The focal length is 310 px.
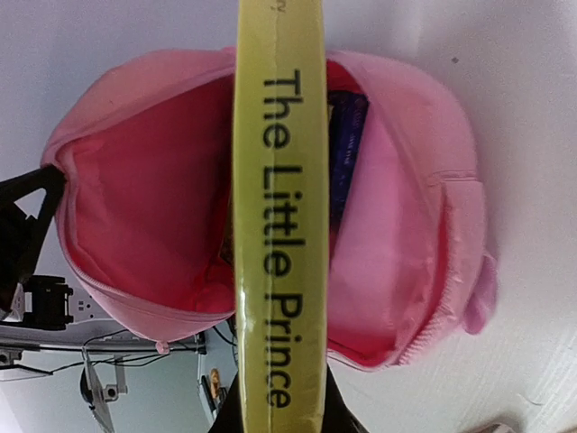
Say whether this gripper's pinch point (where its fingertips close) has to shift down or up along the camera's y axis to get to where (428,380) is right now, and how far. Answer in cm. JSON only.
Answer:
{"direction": "down", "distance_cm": 8.9}

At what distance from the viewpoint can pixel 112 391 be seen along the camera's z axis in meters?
0.751

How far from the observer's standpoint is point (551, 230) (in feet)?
0.486

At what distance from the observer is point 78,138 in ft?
0.548

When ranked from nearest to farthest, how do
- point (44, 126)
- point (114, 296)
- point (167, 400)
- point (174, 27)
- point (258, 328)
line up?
point (258, 328)
point (114, 296)
point (44, 126)
point (174, 27)
point (167, 400)

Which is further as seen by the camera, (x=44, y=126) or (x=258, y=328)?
(x=44, y=126)

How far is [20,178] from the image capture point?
154mm

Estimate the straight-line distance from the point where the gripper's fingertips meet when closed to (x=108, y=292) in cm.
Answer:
14.7

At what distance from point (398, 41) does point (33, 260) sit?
381mm

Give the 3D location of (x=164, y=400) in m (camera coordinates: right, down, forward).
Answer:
(-0.393, 0.611, 0.862)

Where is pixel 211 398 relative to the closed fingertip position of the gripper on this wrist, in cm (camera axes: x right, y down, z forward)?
(-19.7, 45.5, 65.9)

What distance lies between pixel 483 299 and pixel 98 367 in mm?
966

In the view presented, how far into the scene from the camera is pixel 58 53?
498 millimetres

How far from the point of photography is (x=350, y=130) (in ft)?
0.870

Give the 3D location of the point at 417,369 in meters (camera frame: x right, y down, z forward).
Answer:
(0.121, 0.136, 0.236)

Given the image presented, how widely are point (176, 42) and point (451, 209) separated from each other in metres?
0.694

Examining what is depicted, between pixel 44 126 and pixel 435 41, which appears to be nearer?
pixel 435 41

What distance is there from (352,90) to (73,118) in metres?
0.233

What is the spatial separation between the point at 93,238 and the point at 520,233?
0.296 meters

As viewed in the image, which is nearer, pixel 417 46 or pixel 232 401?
pixel 232 401

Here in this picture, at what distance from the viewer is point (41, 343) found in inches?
24.90

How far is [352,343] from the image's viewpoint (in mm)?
249

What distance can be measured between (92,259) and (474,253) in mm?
264

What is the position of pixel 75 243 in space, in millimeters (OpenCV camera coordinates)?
(-140, 18, 178)

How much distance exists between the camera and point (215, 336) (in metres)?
0.750

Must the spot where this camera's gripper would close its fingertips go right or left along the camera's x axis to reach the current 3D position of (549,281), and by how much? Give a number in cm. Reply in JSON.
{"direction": "right", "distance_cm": 17.4}

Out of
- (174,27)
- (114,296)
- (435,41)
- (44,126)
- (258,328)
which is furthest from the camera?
(174,27)
